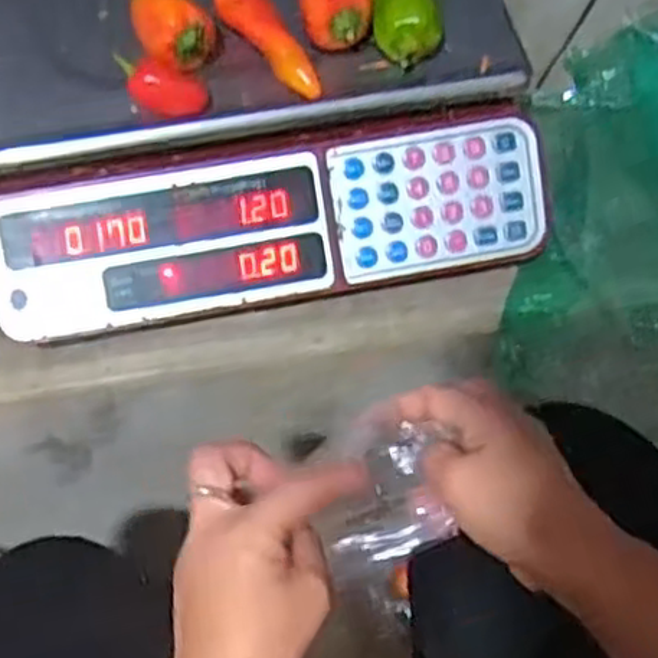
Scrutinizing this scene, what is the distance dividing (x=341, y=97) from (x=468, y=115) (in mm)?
79

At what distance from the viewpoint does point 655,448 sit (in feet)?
1.76

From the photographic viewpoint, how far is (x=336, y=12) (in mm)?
537

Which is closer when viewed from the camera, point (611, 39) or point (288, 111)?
point (288, 111)

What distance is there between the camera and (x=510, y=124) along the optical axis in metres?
0.57

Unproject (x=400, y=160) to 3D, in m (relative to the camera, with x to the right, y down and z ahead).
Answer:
(0.044, -0.103, 0.561)

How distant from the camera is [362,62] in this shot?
1.855 ft

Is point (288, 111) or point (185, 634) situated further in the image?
point (288, 111)

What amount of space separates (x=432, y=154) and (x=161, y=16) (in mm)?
180

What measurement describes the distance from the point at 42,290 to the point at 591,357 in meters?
0.34

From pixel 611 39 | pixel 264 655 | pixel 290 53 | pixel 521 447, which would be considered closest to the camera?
pixel 264 655

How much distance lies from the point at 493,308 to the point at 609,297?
0.07 m

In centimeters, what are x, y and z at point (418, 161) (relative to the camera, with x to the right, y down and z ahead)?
(5.4, -10.2, 56.3)

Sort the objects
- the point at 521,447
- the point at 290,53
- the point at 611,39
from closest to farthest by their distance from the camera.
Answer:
the point at 521,447, the point at 290,53, the point at 611,39

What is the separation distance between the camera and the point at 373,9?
0.55 m

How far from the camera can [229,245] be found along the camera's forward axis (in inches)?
21.89

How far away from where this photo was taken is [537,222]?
22.73 inches

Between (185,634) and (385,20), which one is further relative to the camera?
(385,20)

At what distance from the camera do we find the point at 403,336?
58.8 cm

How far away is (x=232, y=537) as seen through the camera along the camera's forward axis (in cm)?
39.3

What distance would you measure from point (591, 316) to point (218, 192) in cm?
24.3

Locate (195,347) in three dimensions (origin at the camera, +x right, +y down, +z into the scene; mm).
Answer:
(-86, 12, 576)

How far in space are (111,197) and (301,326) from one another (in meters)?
0.14
